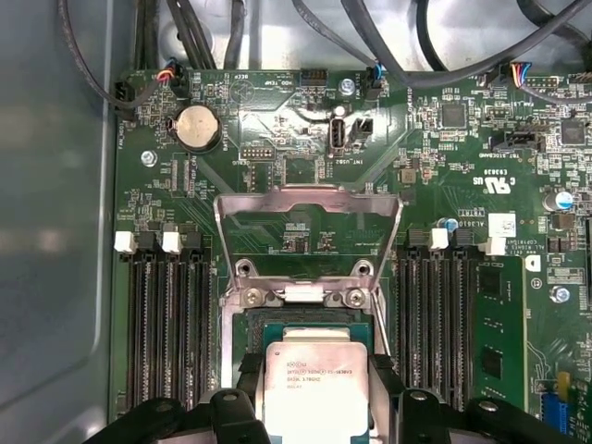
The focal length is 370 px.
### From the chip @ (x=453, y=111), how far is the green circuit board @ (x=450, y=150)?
Best guess: 0.019 meters.

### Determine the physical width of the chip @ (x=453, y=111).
roughly 0.011 meters

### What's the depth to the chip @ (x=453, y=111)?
Depth: 0.176 meters.

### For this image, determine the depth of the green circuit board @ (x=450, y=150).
It's about 0.175 meters away.

